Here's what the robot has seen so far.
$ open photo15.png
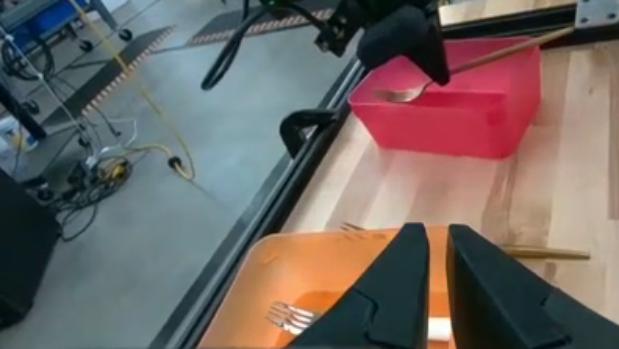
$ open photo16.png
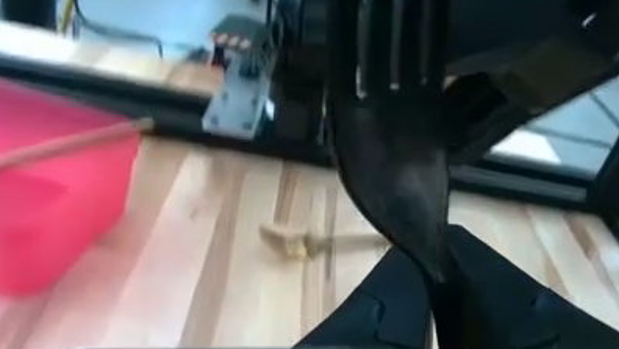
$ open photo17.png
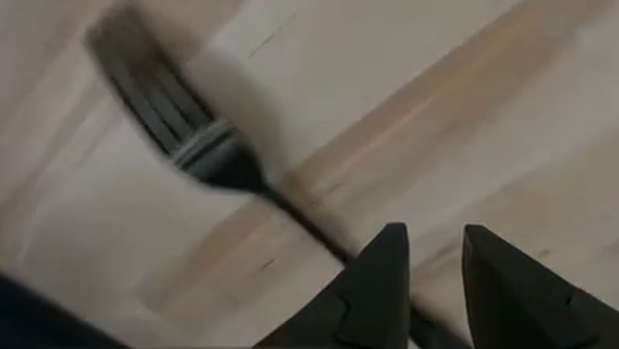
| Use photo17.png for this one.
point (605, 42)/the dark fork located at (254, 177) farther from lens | the dark fork located at (254, 177) |
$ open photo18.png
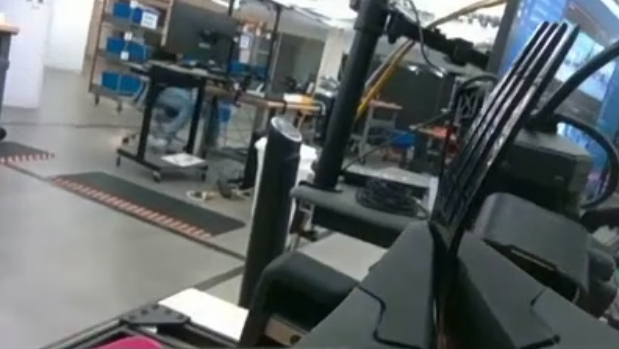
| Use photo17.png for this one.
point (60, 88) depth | 16 cm |
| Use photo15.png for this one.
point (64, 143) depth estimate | 343 cm |
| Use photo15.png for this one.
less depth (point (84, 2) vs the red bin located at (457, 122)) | the red bin located at (457, 122) |
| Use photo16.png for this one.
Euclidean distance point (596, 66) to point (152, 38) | 275 cm |
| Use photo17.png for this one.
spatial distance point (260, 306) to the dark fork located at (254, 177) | 7 cm |
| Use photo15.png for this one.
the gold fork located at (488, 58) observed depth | 53 cm |
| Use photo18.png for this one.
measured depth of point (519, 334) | 6 cm |
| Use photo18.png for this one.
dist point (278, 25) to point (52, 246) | 330 cm |
